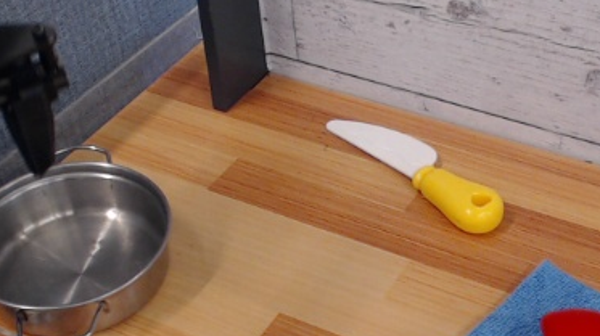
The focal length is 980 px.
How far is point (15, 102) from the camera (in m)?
0.400
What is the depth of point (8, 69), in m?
0.400
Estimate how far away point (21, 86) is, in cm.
40.0
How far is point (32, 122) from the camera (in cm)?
41.2
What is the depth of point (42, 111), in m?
0.410
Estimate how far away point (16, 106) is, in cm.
40.1
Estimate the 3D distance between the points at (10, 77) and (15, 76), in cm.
0.2
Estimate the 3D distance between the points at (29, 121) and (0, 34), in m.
0.036
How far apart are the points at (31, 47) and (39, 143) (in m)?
0.047
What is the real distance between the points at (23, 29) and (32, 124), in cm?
3.9
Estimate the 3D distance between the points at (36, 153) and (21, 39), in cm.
5.3
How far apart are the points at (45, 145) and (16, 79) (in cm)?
3.4
